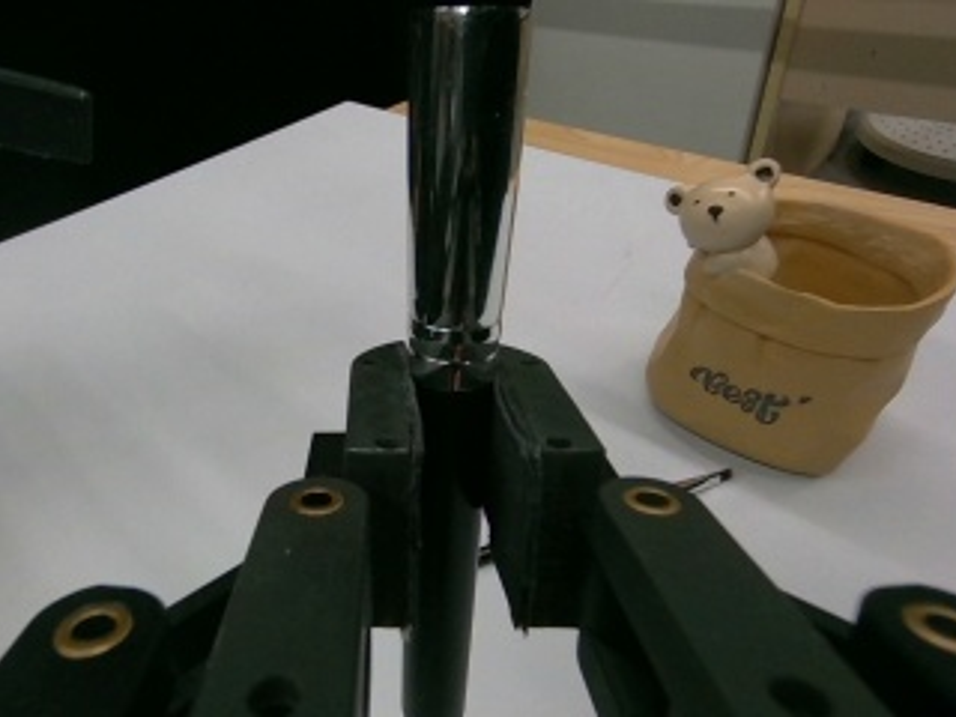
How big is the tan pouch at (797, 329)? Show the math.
True size ~ 9.6 cm
Endpoints: (742, 452), (851, 212)
Size in the image = sqrt((851 - 742)**2 + (452 - 212)**2) = 264 px
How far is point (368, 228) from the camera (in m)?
0.43
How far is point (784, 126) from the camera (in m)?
1.39
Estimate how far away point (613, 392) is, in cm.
28.3
